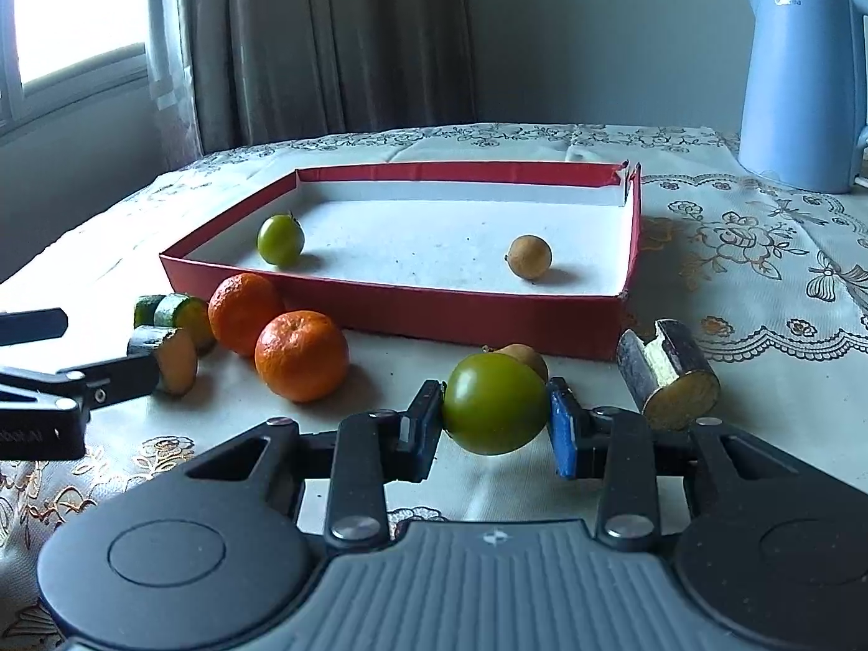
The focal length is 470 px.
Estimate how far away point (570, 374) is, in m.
0.20
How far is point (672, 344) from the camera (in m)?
0.17
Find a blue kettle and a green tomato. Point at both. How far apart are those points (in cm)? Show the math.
Blue kettle: pixel (807, 133), depth ≈ 38.2 cm
Green tomato: pixel (496, 402), depth ≈ 12.4 cm
Difference in the image plane ≈ 36.8 cm
Depth difference = 38.2 - 12.4 = 25.8 cm
Straight-line distance = sqrt(difference in the image plane^2 + depth difference^2) = sqrt(36.8^2 + 25.8^2) = 44.9 cm
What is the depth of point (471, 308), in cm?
21.0
